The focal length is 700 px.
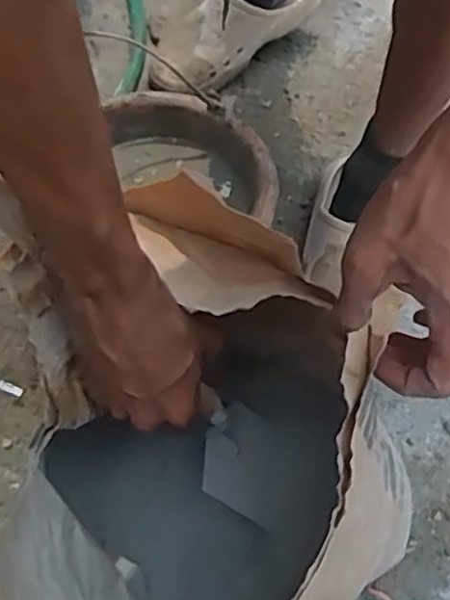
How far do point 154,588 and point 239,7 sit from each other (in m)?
0.726

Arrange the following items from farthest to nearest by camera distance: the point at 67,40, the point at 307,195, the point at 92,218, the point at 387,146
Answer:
1. the point at 307,195
2. the point at 387,146
3. the point at 92,218
4. the point at 67,40

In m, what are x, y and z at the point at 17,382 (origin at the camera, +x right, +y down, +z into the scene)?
(-0.217, 0.089, 0.769)

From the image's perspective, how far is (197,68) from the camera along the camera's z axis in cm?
96.2

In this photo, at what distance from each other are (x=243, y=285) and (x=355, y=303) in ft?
0.401

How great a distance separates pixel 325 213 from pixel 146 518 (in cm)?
39.6

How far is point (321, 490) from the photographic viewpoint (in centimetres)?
61.4

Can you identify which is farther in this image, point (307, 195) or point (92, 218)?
point (307, 195)

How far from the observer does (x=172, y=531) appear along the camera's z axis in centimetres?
62.7

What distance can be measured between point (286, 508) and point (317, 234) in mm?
327

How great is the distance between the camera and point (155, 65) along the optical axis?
3.176 feet

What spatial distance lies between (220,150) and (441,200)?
42.8 centimetres

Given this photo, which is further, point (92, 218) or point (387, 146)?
point (387, 146)

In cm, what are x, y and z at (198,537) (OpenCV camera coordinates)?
(-2.3, 21.8, 63.5)

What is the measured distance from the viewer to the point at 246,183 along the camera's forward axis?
715 millimetres

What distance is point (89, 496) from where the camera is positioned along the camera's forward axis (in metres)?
0.603

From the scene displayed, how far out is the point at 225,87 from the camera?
0.999m

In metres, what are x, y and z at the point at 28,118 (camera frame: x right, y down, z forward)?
(-0.095, -0.088, 0.361)

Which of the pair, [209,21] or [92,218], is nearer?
[92,218]

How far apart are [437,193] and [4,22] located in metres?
0.215

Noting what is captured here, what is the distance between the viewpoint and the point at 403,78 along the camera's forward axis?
664mm

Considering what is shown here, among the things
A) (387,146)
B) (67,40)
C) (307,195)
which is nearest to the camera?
(67,40)

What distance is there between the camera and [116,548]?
0.590 m
